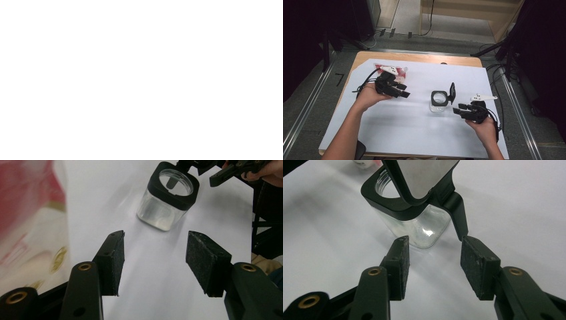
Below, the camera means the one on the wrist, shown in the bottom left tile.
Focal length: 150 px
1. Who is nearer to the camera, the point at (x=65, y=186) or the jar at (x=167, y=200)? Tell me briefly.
Going with the jar at (x=167, y=200).
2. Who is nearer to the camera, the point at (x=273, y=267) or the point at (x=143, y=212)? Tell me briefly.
Going with the point at (x=143, y=212).
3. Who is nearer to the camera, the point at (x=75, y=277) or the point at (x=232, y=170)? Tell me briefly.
Going with the point at (x=75, y=277).
